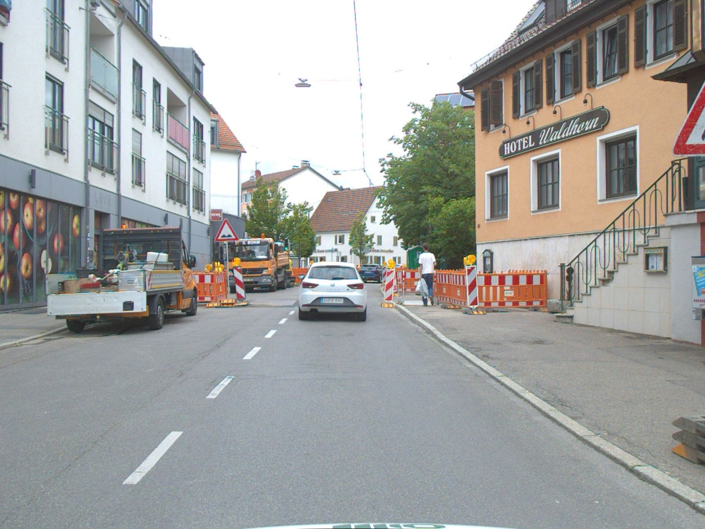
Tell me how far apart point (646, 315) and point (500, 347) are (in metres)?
3.75

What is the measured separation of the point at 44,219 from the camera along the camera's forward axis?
2130cm

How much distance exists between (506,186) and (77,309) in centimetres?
1379

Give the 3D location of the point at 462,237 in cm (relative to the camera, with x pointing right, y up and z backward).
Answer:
(477, 112, -3078)

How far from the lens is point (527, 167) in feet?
69.7

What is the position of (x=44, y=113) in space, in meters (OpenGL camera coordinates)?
(-9.17, 4.29, -21.16)

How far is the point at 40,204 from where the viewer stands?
21.2m

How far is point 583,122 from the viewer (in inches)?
729

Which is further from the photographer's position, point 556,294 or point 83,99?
point 83,99

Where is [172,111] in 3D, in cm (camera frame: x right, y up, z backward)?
(-980, 794, -3865)

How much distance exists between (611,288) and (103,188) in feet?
60.3

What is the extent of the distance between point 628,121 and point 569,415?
1158cm

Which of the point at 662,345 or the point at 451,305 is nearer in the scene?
the point at 662,345

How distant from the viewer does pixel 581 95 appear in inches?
739

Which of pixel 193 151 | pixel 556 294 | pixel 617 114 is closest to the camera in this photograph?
pixel 617 114

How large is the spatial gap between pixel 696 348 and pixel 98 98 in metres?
21.4

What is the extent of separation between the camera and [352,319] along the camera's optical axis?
18.3 meters

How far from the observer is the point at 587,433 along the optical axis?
21.0ft

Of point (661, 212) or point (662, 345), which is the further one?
point (661, 212)

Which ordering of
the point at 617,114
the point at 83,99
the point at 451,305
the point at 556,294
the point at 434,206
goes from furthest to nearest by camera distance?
the point at 434,206
the point at 83,99
the point at 451,305
the point at 556,294
the point at 617,114

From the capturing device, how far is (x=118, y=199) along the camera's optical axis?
27.4m

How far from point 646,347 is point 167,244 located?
38.5 ft

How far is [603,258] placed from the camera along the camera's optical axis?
18.0 m
